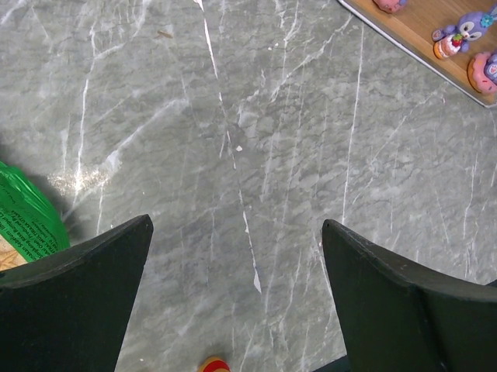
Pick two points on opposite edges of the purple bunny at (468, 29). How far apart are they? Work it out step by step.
Actual size: about 3.4 cm
Edges: (462, 17), (474, 40)
Apparent size = sqrt((474 - 462)^2 + (40 - 17)^2) = 26 px
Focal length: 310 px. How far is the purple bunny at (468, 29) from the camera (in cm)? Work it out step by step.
Distance from the camera = focal length * actual size / apparent size = 310 * 3.4 / 26 = 40.5 cm
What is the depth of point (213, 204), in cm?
30.3
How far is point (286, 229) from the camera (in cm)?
33.1
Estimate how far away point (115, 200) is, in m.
0.271
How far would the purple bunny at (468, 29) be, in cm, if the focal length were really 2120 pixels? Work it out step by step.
Distance from the camera = focal length * actual size / apparent size = 2120 * 3.4 / 26 = 277.2 cm
